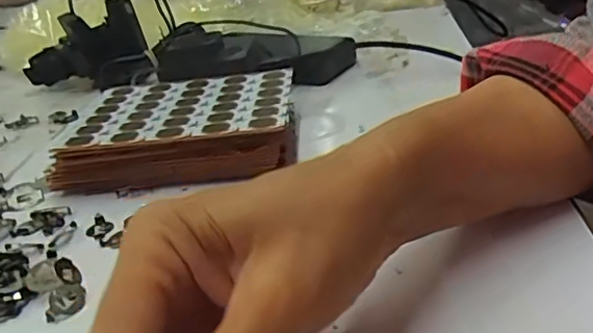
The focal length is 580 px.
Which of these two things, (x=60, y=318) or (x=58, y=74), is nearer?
(x=60, y=318)

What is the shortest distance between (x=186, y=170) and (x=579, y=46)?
0.774ft

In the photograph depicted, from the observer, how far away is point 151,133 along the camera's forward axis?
37.5 cm

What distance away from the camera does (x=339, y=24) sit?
685 mm

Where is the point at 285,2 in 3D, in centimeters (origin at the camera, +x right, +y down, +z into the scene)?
(-1.3, -20.0, 71.2)

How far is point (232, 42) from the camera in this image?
1.654 feet

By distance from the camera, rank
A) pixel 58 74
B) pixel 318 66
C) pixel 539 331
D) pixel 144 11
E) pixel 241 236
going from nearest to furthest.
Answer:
pixel 241 236
pixel 539 331
pixel 318 66
pixel 58 74
pixel 144 11

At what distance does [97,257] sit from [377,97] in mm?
269

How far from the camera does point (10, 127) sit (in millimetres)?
518

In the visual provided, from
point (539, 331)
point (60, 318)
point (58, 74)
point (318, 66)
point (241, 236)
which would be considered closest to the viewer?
point (241, 236)

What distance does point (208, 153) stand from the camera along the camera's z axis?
368 millimetres

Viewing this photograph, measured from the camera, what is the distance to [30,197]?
0.388 m

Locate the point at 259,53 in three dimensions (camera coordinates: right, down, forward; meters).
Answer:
(-0.032, -0.096, 0.499)

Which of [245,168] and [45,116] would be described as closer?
[245,168]

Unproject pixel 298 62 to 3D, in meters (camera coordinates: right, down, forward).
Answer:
(0.001, -0.089, 0.505)

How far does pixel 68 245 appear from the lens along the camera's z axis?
0.335 meters

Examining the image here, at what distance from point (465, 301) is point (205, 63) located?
0.949 ft

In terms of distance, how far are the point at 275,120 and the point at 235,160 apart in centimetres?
3.6

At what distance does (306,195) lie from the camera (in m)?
0.199

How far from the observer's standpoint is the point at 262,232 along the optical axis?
0.615 ft

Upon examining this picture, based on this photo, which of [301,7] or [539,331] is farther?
[301,7]

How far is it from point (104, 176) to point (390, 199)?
0.225 m

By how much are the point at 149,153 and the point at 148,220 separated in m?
0.185
